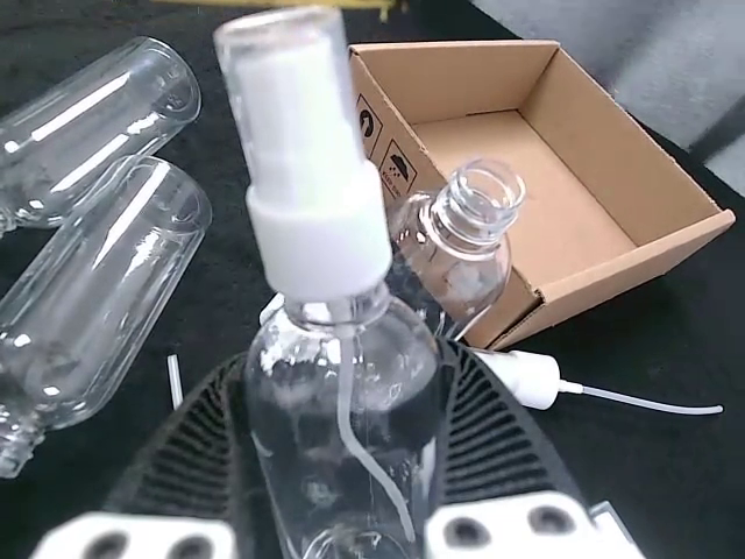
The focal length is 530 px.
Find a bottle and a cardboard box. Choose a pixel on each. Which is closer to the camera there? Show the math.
Bottle: at (78, 315), depth ~ 16.5 cm
Cardboard box: at (611, 214), depth ~ 31.8 cm
Compare the depths: 16.5 < 31.8
Closer: bottle
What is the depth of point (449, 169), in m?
0.30
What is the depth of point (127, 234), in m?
0.18
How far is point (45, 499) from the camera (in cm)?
15.8
